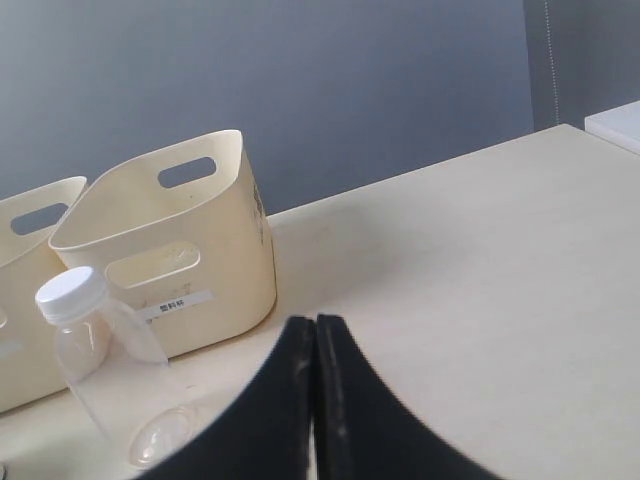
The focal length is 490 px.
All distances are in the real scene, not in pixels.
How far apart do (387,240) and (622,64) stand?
0.554m

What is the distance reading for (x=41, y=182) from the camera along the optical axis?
3.035 feet

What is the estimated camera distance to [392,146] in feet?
3.121

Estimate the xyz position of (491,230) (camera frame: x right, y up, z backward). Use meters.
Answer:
(0.182, -0.013, -0.519)

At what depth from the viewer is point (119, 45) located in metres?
0.827

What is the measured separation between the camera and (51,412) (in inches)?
17.79

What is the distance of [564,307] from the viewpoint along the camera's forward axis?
1.297 feet

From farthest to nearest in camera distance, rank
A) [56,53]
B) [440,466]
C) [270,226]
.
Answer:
[56,53], [270,226], [440,466]

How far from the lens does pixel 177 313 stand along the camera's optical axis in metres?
0.452

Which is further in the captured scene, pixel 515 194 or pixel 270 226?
pixel 270 226

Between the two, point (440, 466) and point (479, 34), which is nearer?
point (440, 466)

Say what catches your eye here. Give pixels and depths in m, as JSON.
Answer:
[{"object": "bottle", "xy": [111, 364], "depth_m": 0.329}]

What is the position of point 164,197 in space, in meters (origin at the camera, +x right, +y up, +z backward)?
(-0.200, 0.027, -0.644)

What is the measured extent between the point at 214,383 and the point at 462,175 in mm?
409

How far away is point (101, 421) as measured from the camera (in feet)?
1.119

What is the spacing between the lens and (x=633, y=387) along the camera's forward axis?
319 mm

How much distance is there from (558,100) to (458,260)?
2.023 feet

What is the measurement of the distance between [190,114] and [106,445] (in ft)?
2.034
